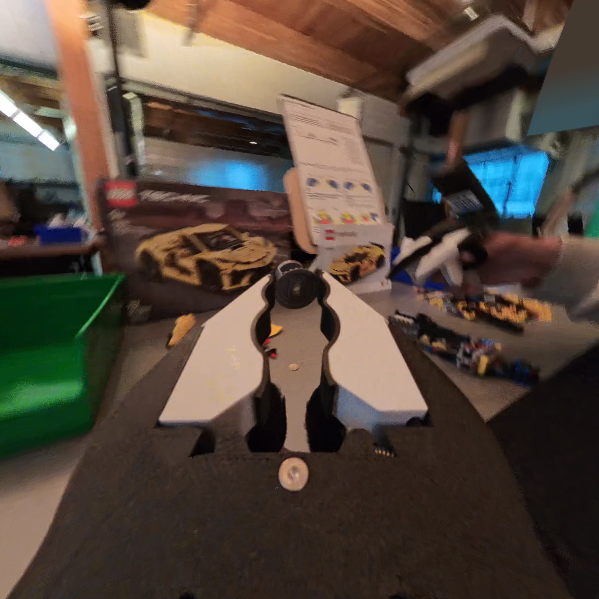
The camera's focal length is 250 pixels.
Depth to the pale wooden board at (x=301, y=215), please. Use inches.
It's 25.9 in away.
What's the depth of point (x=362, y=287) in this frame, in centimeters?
I'd say 72.3 cm.
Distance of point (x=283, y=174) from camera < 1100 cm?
yes
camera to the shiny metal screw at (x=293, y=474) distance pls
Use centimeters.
It's roughly 5.2 cm from the lens.
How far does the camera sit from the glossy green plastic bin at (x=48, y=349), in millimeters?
Somewhere near 389 mm.
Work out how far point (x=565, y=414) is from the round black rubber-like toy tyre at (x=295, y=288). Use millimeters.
Looks like 288 mm.
